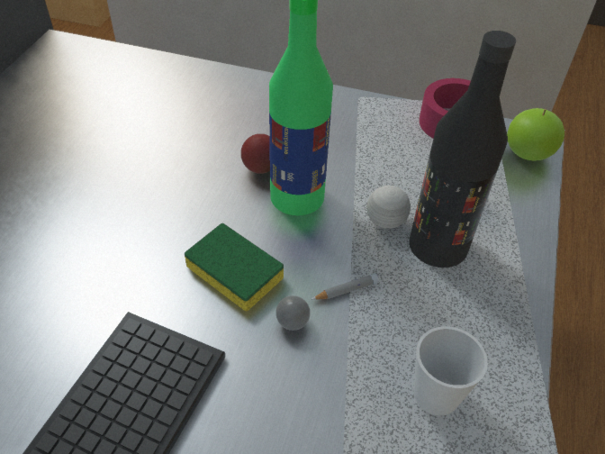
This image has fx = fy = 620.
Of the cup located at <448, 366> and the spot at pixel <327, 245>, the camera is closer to the cup located at <448, 366>.
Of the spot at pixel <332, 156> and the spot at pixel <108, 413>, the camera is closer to the spot at pixel <108, 413>.
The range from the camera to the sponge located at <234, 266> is 75.7 cm.
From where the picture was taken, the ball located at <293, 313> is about 70.4 cm away.
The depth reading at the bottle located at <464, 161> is 66.9 cm.
